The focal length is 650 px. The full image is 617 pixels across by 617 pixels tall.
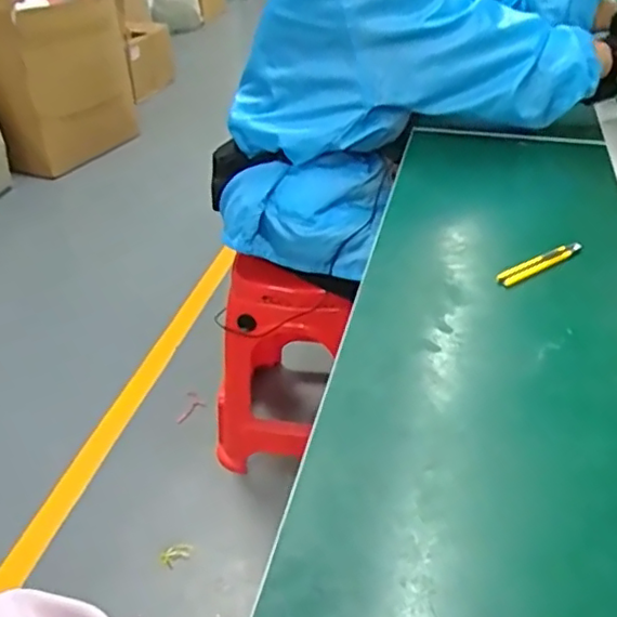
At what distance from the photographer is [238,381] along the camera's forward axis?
1399mm

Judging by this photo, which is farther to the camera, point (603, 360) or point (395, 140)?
point (395, 140)

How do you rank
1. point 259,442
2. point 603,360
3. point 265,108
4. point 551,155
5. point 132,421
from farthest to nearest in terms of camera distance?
point 132,421 → point 259,442 → point 265,108 → point 551,155 → point 603,360

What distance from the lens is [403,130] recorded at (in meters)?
1.06

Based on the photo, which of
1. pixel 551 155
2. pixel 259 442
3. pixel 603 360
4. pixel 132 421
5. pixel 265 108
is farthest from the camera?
pixel 132 421

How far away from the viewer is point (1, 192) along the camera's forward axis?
2.62 m

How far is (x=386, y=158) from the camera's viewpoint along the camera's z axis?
1106 mm

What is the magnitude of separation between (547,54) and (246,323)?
0.69 m

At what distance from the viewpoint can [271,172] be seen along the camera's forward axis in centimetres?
110.8

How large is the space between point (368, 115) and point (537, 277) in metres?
0.47

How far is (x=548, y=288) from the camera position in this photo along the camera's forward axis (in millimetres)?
681

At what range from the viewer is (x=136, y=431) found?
159.9cm

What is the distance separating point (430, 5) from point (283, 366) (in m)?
1.00

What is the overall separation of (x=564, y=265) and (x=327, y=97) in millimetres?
519

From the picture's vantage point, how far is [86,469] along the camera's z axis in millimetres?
1511

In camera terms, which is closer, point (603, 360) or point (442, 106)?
point (603, 360)

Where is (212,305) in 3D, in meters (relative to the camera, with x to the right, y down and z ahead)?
(-0.268, -0.008, 1.818)

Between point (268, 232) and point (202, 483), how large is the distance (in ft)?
2.12

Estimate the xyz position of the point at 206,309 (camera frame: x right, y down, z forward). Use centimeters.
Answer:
(-28.3, 0.1, 179.9)

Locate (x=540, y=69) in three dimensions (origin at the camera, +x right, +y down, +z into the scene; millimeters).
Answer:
(337, -346, 942)

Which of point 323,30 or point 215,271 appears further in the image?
point 215,271

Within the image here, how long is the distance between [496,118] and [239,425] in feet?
2.69

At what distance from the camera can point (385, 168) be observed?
3.672 feet
